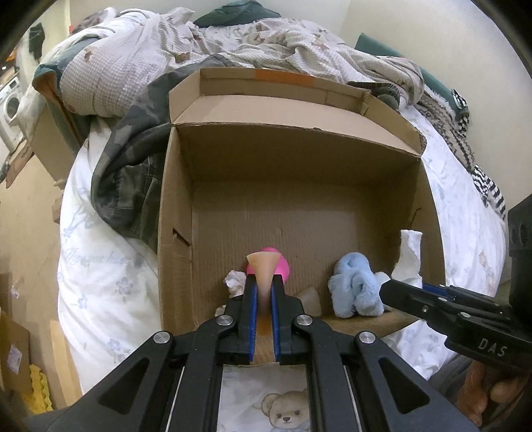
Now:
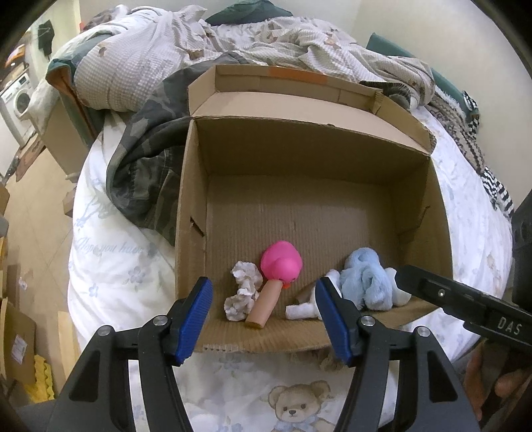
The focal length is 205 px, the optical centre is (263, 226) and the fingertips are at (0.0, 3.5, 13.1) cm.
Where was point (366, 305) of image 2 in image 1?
[357, 311]
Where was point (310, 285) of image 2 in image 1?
[300, 292]
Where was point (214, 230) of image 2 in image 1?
[200, 239]
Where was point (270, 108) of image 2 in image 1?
[255, 112]
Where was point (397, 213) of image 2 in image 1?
[386, 215]
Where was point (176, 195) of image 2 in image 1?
[161, 204]
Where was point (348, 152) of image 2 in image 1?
[336, 156]
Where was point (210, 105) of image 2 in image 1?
[193, 110]
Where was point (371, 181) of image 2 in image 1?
[360, 184]
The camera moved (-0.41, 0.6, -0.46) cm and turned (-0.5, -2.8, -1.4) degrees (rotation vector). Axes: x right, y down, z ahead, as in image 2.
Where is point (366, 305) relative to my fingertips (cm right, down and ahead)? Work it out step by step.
Match in image 1: (357, 311)
Lens distortion: too large to triangulate
Depth by eye: about 18.8 cm
Right of the camera: about 11.0 cm
Down from the camera: about 8.5 cm
From the fingertips = (right, down, depth) - fingertips = (11.0, 8.5, 18.8) - (0.0, 3.5, 13.1) = (11.0, 5.0, 5.7) cm
Between the fingers? no
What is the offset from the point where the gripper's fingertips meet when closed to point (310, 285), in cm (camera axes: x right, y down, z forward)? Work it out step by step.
Match in image 1: (300, 292)
Lens distortion: small
With the camera's turn undone = (300, 292) rotated by (0.5, 2.8, 1.4) degrees = (309, 292)
Parallax in y = 292 - 285 = 7 px, too small to triangulate
Depth by eye: about 22.5 cm
Right of the camera: about 5.4 cm
Down from the camera: about 6.9 cm
From the fingertips = (right, down, depth) - fingertips = (5.4, 6.9, 22.5) - (0.0, 3.5, 13.1) = (5.4, 3.4, 9.4) cm
Between the fingers? no
